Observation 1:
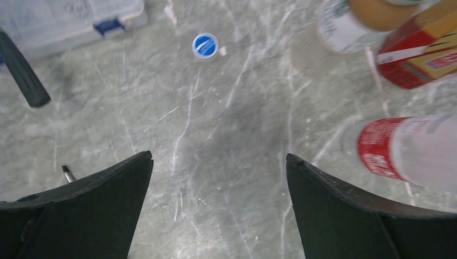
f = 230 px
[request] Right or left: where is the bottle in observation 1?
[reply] Right
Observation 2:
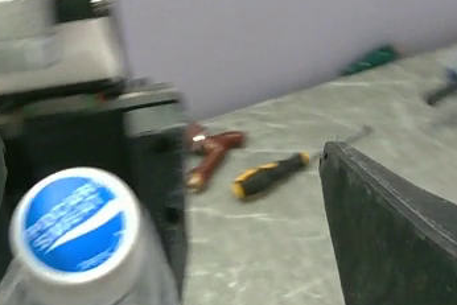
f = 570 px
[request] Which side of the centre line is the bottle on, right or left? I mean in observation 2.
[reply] Left
